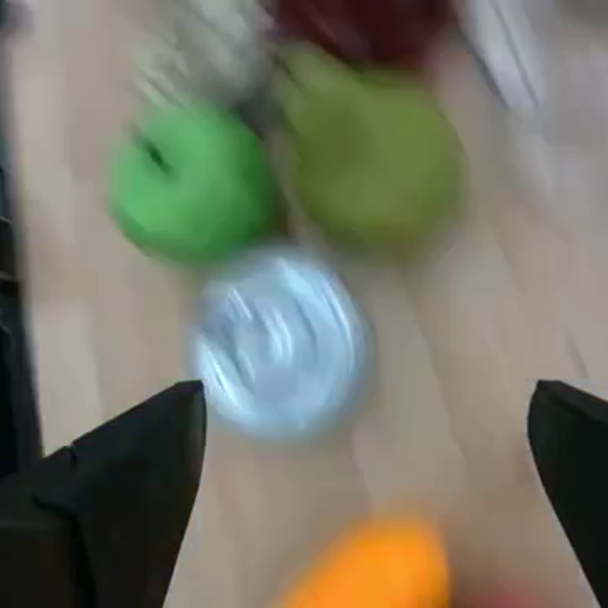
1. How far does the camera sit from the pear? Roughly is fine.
217 mm
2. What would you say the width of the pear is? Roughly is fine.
75 mm
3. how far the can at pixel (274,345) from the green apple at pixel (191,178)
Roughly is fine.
84 mm
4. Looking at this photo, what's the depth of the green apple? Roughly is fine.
245 mm
